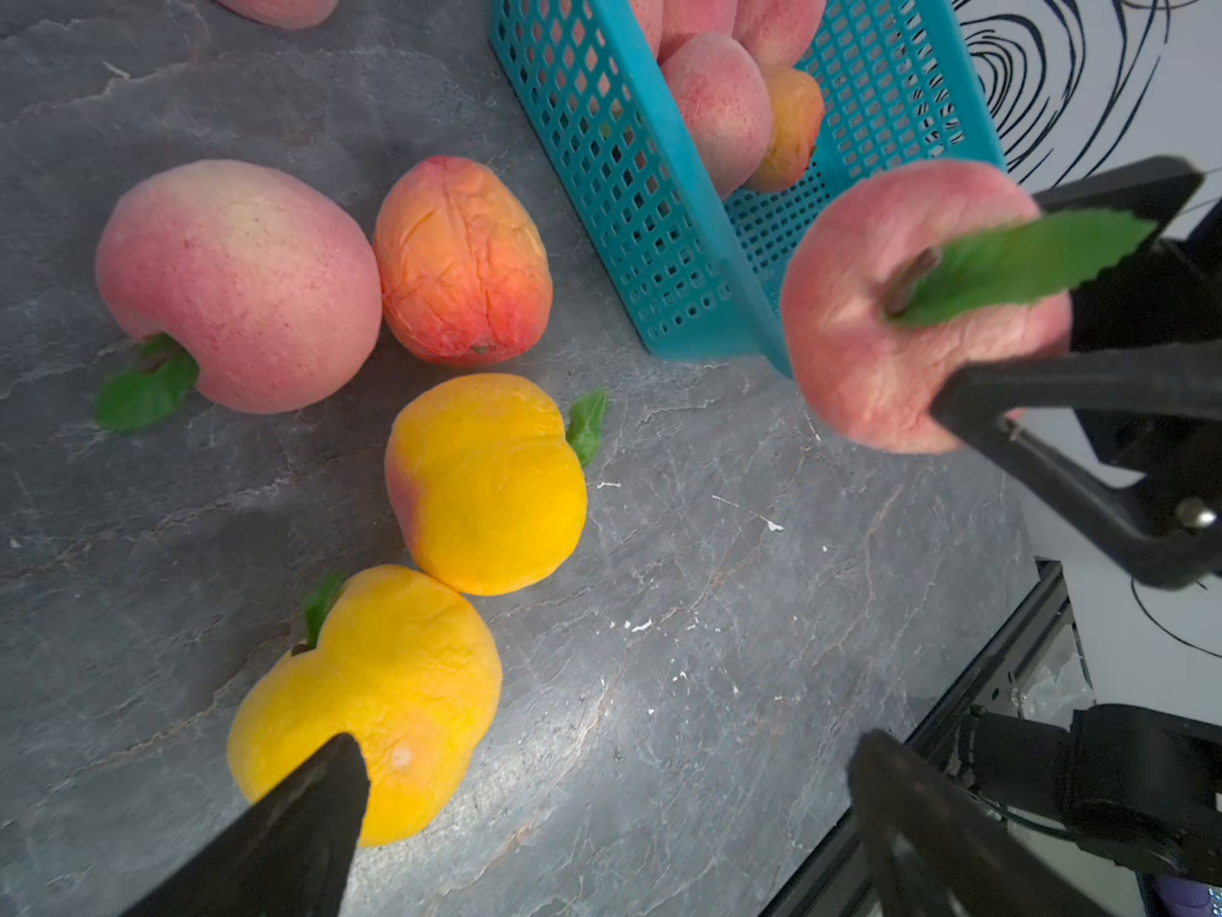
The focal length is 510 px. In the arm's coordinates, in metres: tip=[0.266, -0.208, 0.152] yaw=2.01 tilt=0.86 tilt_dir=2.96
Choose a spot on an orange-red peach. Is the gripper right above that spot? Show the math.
Orange-red peach: at (460, 258)
Spot straight below the gripper: (465, 681)
Error right in the image: about -0.007 m
Error up in the image: about 0.134 m
Image right, in the arm's axes = (cos(yaw), sin(yaw)) = (cos(2.01), sin(2.01)) = (-0.425, 0.905)
Image up, in the arm's axes = (-sin(yaw), cos(yaw)) = (-0.905, -0.425)
Move = error right * image right + error up * image up = -0.007 * (-0.425, 0.905) + 0.134 * (-0.905, -0.425) = (-0.118, -0.063) m
Target = tip + move = (0.266, -0.208) + (-0.118, -0.063) = (0.148, -0.271) m
Distance to move = sqrt((-0.118)^2 + (-0.063)^2) = 0.134 m
Lined up (within 0.02 m)? 0.134 >= 0.02, so no
